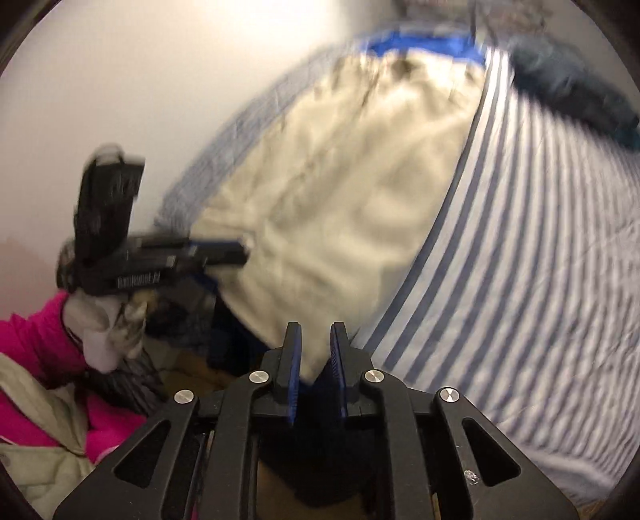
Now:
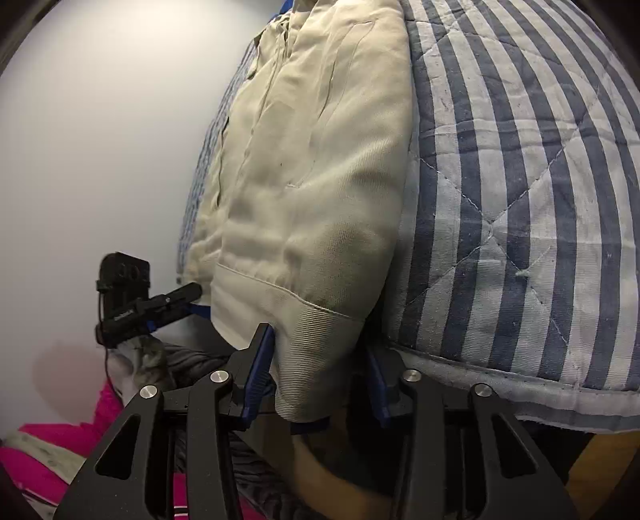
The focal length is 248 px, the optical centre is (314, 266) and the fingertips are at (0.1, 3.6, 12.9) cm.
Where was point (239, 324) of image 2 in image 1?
[253, 302]
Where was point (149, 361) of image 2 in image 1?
[131, 314]
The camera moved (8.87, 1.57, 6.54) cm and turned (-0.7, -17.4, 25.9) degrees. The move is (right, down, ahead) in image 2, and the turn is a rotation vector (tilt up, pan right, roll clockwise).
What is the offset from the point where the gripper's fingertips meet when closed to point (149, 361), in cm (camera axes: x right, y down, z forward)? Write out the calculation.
In image 1: (131, 314)
Lens distortion: significant, but it mostly cancels in the depth
Without the rotation = (131, 314) rotated by (0.7, 17.4, -25.9) degrees = (258, 354)
Parallax in x = 258 - 149 = 109 px
Pixels from centre = 258 - 314 = -56 px
Depth = (focal length * move right - pixels from centre * move ahead) / parallax = (248 * 8.87 - (-56) * 6.54) / 109 = (2199.76 - (-366.24)) / 109 = 2566 / 109 = 23.5 cm
Right of the camera ≈ -19.9 cm
Down from the camera ≈ 11.5 cm
From the fingertips = (right, down, depth) - fingertips = (-19.9, 11.5, 23.5) - (0.1, 3.6, 12.9) = (-20.0, 7.9, 10.6) cm
Is that point where the fingertips would close? no
